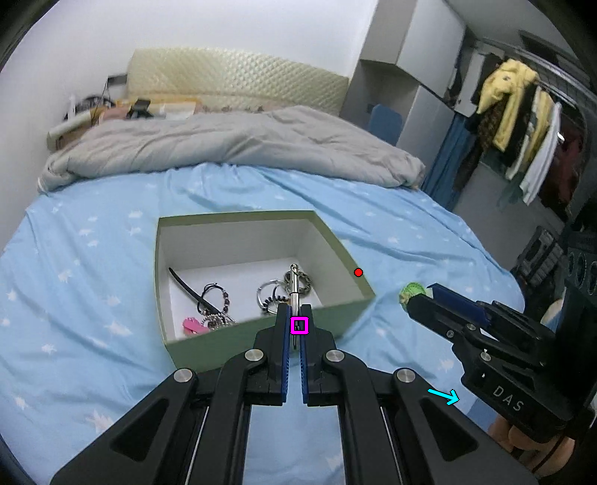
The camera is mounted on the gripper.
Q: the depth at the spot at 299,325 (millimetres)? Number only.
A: 111
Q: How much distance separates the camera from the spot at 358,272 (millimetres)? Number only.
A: 292
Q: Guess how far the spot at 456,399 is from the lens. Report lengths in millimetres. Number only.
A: 258
